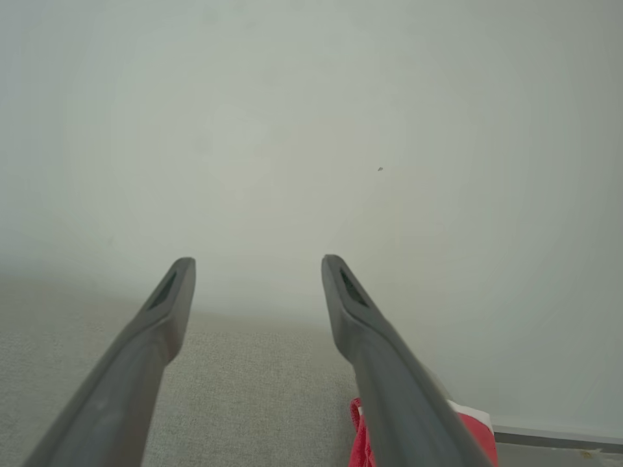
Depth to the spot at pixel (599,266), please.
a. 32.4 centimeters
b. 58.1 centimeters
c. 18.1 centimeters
b.
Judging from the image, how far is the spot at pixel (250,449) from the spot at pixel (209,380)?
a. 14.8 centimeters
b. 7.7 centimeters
b.
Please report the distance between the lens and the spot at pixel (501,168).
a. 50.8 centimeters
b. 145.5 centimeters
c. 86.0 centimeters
a.
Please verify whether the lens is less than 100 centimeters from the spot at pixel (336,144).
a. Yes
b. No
a.
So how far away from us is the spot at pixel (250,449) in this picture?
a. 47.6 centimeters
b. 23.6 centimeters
b.
